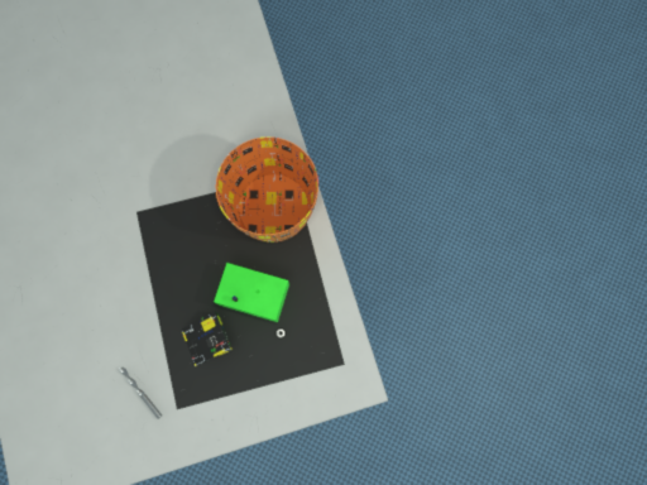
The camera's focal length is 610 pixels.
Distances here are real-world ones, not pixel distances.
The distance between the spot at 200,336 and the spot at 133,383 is 6 in.
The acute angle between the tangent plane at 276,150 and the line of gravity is 7 degrees.
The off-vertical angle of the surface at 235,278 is 90 degrees.
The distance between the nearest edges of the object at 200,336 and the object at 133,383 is 4 in.
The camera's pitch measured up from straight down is 12 degrees.
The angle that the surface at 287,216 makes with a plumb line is 90 degrees.
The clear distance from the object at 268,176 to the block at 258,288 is 2 in.
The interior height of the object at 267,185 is 6 in.
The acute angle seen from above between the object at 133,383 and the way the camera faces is 42 degrees.
